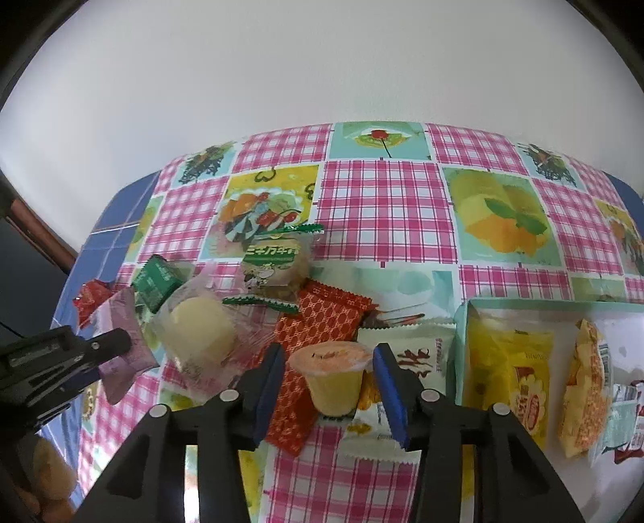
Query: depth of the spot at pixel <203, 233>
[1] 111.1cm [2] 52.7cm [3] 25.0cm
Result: [3] 25.0cm
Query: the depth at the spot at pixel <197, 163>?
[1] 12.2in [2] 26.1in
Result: [1] 12.2in
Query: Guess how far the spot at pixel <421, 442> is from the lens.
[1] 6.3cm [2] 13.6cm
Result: [1] 6.3cm
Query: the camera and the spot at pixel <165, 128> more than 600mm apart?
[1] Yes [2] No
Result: [2] No
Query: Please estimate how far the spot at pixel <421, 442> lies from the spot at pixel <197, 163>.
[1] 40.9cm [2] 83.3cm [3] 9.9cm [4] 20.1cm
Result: [1] 40.9cm
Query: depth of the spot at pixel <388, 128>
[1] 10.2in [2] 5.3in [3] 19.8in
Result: [1] 10.2in
